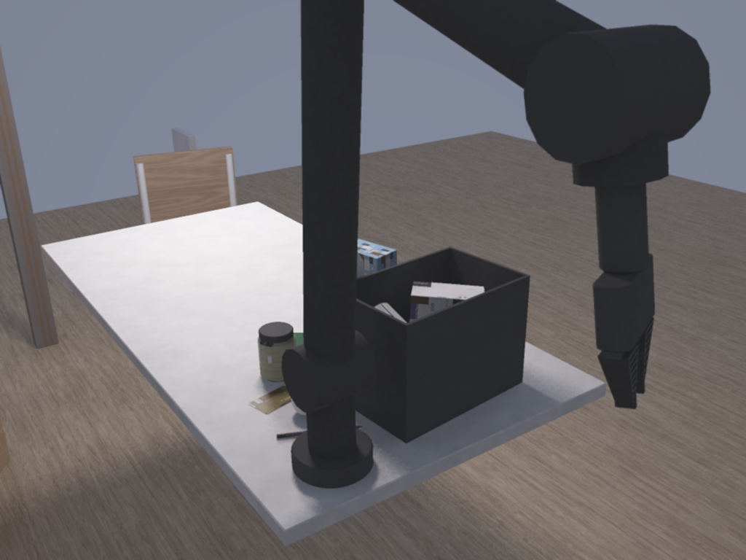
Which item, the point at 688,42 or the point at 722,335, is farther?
the point at 722,335

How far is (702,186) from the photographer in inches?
223.10

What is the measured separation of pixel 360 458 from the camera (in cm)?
118.5

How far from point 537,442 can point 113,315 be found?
63.81 inches

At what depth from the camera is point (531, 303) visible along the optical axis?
3822 millimetres

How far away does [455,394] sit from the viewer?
52.22 inches

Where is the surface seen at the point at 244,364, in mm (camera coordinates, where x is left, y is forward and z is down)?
(258, 1534, 169)

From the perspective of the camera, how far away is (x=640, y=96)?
1.844 ft

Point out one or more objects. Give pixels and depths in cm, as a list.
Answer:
- card (272,400): 140.5 cm

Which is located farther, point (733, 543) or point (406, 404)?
point (733, 543)

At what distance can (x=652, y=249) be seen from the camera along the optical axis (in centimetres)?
449.5

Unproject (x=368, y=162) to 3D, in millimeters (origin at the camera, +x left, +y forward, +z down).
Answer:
(40, 6463, -995)

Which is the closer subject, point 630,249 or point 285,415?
point 630,249

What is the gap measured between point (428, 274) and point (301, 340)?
298 millimetres

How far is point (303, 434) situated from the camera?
124.6 centimetres

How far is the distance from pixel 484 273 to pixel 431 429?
32.1cm

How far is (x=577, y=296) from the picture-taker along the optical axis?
3.89 metres

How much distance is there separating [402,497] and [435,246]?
230.8cm
